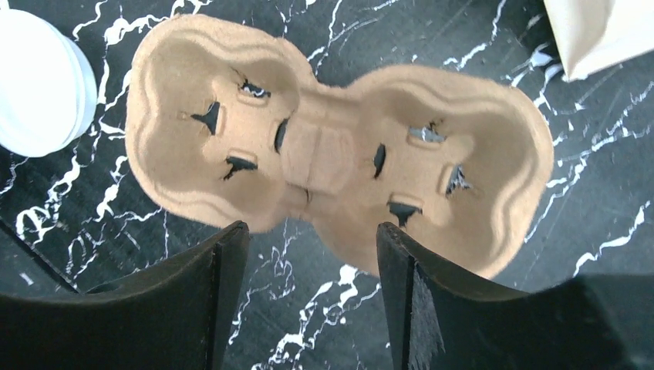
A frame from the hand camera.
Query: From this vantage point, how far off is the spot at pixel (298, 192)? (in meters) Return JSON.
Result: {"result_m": 0.177}
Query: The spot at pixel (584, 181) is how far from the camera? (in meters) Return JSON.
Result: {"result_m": 0.187}
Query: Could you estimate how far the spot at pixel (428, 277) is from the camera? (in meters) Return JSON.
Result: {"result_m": 0.082}
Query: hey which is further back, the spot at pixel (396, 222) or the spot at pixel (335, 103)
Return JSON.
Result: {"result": "spot at pixel (396, 222)"}
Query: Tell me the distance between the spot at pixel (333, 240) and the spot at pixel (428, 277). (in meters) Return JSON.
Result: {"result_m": 0.096}
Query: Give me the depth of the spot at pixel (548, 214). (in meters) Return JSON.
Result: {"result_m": 0.194}
